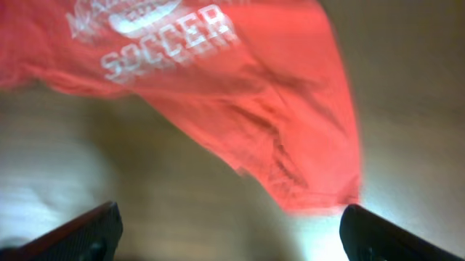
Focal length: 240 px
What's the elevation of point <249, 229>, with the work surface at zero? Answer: ~0 millimeters
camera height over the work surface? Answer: ~426 millimeters
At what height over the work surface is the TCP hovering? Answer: ~332 millimeters
